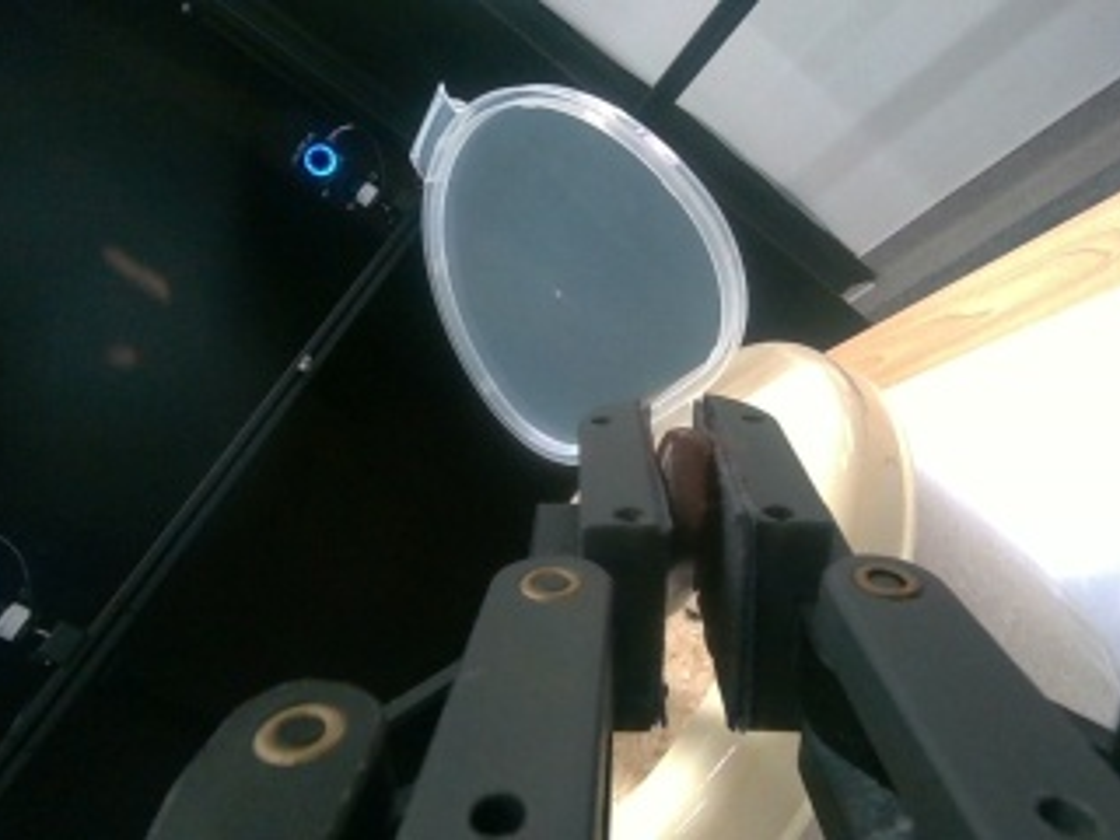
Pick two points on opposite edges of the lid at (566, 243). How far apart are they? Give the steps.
Physical size ≈ 12.2 cm
Edge pixels: (489, 96), (656, 411)
Apparent size = √((656 − 489)² + (411 − 96)²) = 357 px
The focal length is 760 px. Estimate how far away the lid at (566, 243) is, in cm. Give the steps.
Distance = focal length × physical size ÷ apparent size = 760 × 12.2 ÷ 357 = 26.0 cm
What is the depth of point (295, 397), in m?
1.295
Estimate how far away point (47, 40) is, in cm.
125.9
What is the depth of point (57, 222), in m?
1.201
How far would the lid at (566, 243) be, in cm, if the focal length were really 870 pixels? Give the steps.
Distance = focal length × physical size ÷ apparent size = 870 × 12.2 ÷ 357 = 29.7 cm
